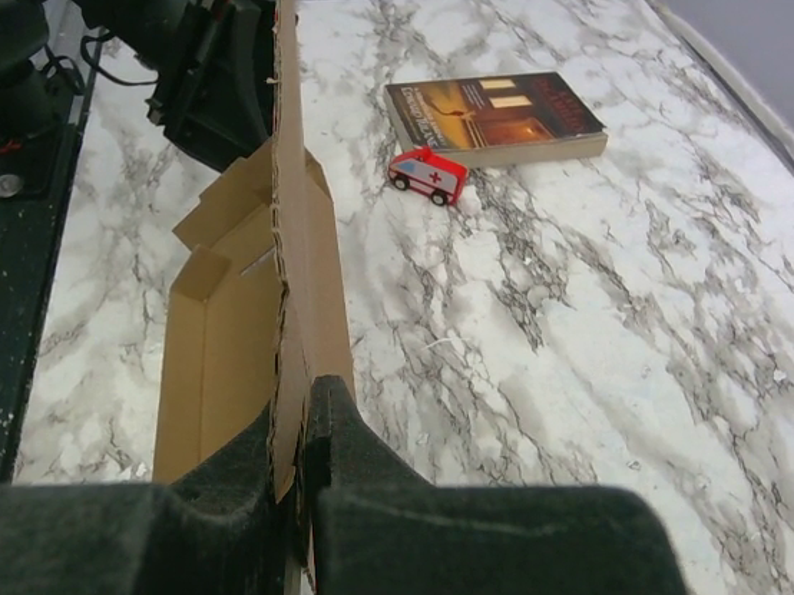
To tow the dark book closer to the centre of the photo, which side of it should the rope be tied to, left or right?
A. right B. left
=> B.
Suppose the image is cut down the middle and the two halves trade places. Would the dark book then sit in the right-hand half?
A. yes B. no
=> B.
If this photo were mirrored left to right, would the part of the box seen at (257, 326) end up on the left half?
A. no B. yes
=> A.
